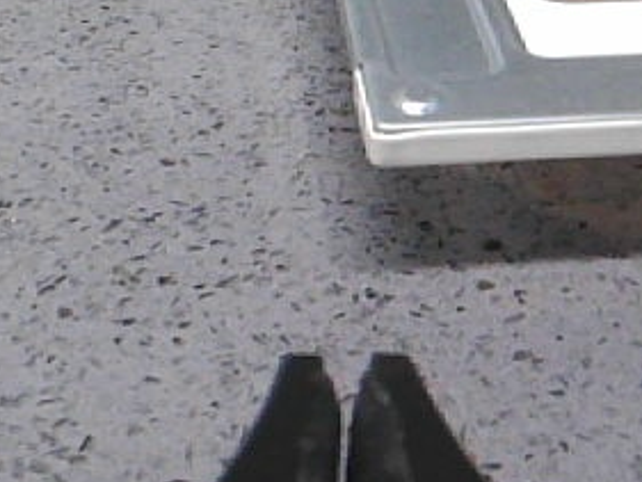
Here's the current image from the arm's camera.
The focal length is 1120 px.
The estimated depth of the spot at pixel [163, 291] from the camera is 8 in.
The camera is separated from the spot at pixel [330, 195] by 8 in.
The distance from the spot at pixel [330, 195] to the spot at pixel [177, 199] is 1 in.
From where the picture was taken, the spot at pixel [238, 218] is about 8 in away.
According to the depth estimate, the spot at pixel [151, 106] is 9 in from the camera.
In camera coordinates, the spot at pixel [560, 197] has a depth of 8 in.
